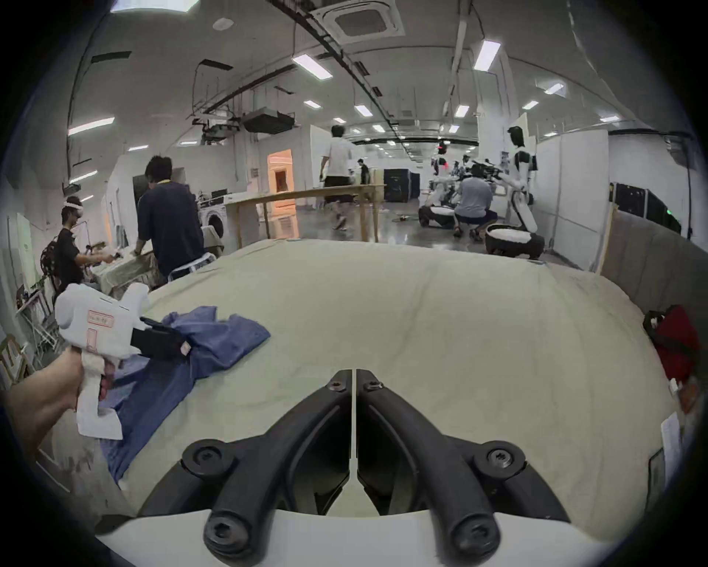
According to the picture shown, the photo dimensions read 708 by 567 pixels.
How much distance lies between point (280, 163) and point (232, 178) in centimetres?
185.0

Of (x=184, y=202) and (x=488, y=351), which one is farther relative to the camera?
(x=184, y=202)

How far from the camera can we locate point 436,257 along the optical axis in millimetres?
797

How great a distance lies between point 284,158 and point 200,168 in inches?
117.66

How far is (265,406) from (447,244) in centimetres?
277.9

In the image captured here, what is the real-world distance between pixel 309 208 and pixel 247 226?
473.2 centimetres

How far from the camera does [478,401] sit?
23.7 cm

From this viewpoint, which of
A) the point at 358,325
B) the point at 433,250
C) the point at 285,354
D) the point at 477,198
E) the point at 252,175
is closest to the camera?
the point at 285,354

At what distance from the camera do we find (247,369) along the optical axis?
12.50 inches

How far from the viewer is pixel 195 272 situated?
80.0cm

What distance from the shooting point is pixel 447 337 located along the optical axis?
375 mm

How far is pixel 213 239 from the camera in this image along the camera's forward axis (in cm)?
168.7

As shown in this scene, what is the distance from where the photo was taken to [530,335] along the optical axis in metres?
0.34

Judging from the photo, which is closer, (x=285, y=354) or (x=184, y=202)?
(x=285, y=354)

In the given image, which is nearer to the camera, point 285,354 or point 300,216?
point 285,354

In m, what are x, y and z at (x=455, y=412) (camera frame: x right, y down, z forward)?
(0.140, 0.176, 0.231)

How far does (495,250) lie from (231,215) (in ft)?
10.18

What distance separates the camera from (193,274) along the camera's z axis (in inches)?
30.47

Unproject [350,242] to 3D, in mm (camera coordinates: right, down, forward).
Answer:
(-20, -206, 1031)

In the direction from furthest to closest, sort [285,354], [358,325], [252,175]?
1. [252,175]
2. [358,325]
3. [285,354]

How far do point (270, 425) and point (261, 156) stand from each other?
8566mm

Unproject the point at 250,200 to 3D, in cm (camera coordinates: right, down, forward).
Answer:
(-111.1, -89.4, 196.0)

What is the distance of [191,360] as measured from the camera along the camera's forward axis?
0.898ft
